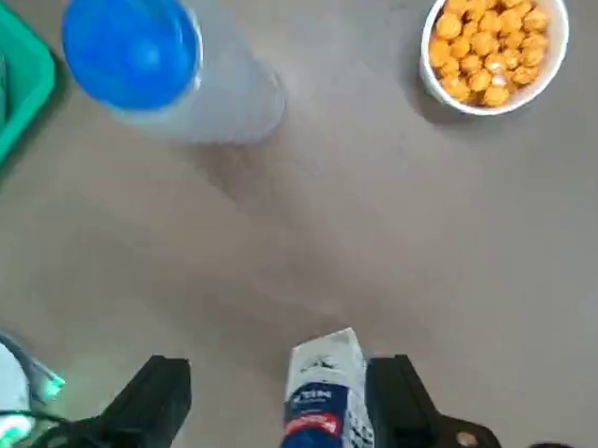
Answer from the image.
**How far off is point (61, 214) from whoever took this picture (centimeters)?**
47.9 centimeters

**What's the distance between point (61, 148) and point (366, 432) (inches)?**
17.1 inches

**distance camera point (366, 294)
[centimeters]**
46.1 centimeters

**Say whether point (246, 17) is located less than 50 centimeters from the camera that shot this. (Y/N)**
Y

